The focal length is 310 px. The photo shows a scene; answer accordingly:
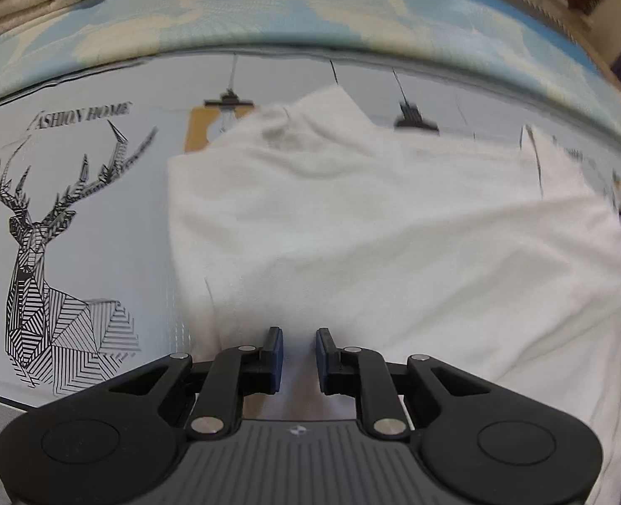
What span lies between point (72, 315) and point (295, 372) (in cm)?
14.6

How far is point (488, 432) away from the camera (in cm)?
5.2

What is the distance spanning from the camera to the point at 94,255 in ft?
0.552

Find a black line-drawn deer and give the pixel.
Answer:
(32, 306)

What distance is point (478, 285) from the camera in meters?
0.191

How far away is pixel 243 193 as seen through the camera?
0.181 meters

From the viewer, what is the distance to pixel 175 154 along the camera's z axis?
0.662 feet

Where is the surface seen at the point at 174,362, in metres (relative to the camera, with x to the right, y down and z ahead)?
(-0.043, 0.034, 0.087)

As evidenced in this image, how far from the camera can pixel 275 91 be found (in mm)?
237

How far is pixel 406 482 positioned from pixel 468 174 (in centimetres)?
25.4

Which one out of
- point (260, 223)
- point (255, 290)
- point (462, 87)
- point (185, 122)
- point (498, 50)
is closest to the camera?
point (255, 290)

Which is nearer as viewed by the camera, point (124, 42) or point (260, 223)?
point (260, 223)

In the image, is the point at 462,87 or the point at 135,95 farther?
the point at 462,87

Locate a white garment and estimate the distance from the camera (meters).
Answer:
[393, 230], 0.194 meters

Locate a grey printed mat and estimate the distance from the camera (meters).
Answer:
(100, 214), 0.178 meters

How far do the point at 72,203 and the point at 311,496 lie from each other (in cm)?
23.4

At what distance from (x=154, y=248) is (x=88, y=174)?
3.56 inches

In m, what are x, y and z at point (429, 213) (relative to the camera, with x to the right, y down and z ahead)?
(0.084, -0.027, 0.208)

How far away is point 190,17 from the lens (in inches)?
10.34

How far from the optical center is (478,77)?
0.305 m
